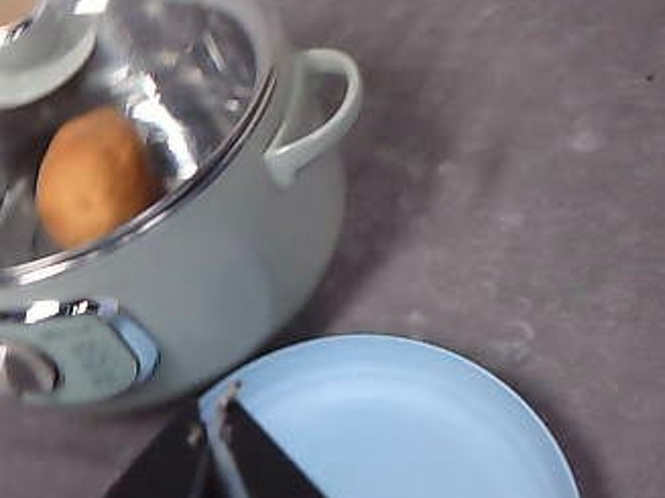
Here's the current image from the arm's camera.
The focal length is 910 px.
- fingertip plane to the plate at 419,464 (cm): 23.8
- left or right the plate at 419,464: right
